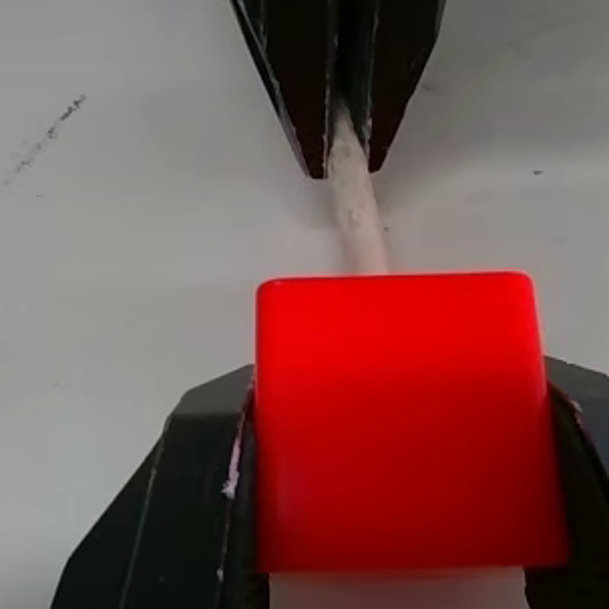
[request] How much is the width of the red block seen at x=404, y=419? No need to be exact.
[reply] about 1 inch
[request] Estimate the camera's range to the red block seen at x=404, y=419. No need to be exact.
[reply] about 3 inches
